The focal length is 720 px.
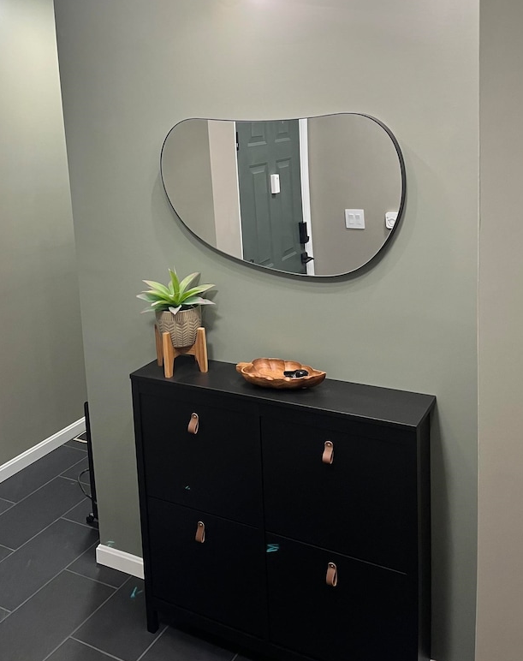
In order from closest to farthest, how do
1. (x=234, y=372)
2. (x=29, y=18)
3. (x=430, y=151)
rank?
(x=430, y=151) < (x=234, y=372) < (x=29, y=18)

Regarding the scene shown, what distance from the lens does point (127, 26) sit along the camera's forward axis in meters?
2.32

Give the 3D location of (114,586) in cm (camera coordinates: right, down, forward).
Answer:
(-57, 100, 279)

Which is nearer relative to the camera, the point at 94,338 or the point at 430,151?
the point at 430,151

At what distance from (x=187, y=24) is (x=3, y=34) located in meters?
1.65

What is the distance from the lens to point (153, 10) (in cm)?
225

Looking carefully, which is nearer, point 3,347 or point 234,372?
point 234,372

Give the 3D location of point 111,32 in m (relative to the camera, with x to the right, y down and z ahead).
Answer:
(-0.49, -0.98, 2.36)

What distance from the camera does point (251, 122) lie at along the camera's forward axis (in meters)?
2.14

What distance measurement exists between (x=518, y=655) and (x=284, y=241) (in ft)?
4.34

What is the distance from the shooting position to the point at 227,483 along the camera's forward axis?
2.24 metres

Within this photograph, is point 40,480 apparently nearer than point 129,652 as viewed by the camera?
No

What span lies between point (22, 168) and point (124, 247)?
139 cm

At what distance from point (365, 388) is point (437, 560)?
0.57m

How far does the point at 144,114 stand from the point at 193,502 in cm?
128

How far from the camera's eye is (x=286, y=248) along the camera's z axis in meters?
2.18

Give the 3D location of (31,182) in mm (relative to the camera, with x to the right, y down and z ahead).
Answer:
(-1181, -757, 3671)

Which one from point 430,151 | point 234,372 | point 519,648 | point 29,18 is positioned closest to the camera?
point 519,648

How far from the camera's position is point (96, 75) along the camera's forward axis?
244 cm

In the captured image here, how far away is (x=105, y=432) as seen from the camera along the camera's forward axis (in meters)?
2.81

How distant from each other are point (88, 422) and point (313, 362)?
1170 mm

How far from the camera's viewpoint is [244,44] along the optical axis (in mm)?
2103

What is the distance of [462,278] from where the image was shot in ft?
6.32
